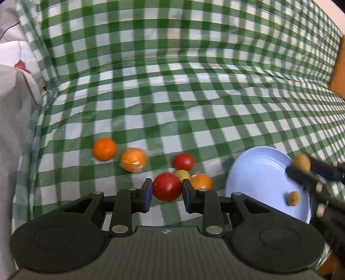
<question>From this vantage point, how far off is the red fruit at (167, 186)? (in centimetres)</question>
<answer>14.4 centimetres</answer>
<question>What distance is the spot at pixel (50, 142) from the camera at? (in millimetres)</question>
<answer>247 millimetres</answer>
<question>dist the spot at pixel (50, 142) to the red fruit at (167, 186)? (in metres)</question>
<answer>0.252 metres</answer>
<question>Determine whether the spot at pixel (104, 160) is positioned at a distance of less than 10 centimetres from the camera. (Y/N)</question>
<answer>N</answer>
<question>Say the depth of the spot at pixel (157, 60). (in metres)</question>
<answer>0.401 metres</answer>
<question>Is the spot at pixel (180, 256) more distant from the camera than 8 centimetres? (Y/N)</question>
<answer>N</answer>
